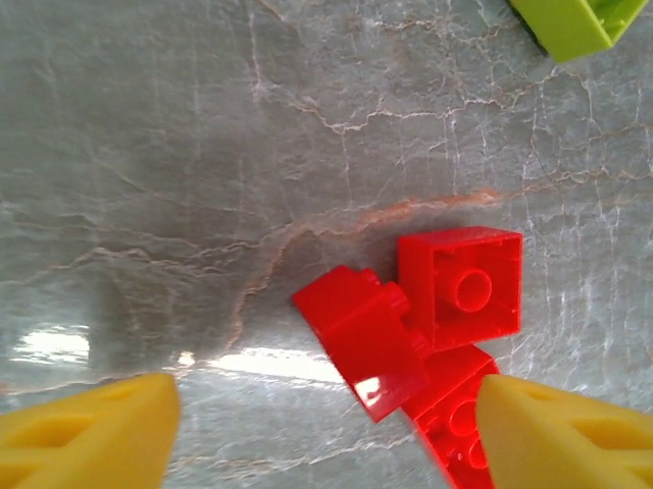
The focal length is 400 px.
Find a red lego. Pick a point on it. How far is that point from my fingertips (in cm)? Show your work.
Where the fingertips would meet: at (326, 393), depth ≈ 9.4 cm
Red lego: at (354, 313), depth ≈ 9.8 cm
Ahead = object depth − fingertip depth = 9.8 − 9.4 = 0.4 cm
Right of the fingertips ≈ 0.7 cm
Down from the fingertips ≈ -1.8 cm
Total distance = √(ahead² + right² + down²) = √(0.4² + 0.7² + (-1.8)²) = 2.0 cm
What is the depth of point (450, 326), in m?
0.120
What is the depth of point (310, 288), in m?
0.122
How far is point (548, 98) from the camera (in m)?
0.140
